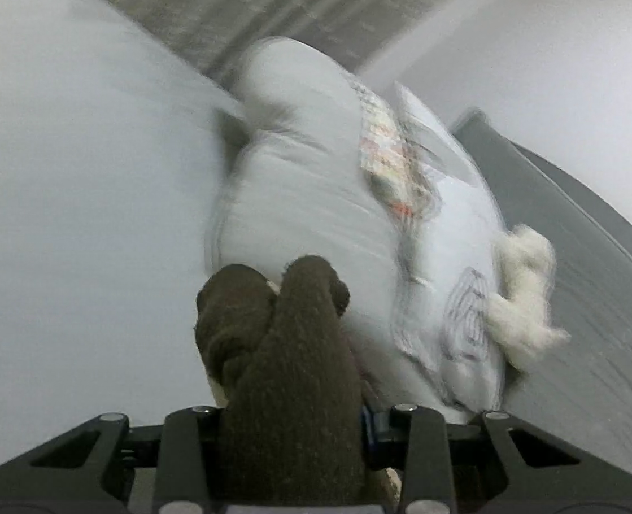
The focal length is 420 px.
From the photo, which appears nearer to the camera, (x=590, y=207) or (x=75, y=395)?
(x=75, y=395)

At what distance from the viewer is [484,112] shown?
1482mm

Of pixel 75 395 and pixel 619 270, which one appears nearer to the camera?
pixel 75 395

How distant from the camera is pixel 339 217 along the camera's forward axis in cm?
56.5

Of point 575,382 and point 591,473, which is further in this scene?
point 575,382

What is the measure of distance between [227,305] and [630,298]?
93.4cm

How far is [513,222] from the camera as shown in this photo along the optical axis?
3.529 ft

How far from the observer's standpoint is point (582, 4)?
1.48 m

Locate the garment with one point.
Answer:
[291, 378]

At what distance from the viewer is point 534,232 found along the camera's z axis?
0.76 m

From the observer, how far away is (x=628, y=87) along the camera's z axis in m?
1.10

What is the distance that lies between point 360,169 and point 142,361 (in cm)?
41.6

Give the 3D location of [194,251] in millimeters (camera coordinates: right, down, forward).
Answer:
(-173, -10, 580)

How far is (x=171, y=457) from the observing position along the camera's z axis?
0.07m

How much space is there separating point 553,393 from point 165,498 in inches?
33.80

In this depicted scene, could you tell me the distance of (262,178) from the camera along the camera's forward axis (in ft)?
1.99

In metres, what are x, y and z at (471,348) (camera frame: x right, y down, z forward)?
(0.244, 0.140, 0.615)

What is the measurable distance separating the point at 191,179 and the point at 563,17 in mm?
1931
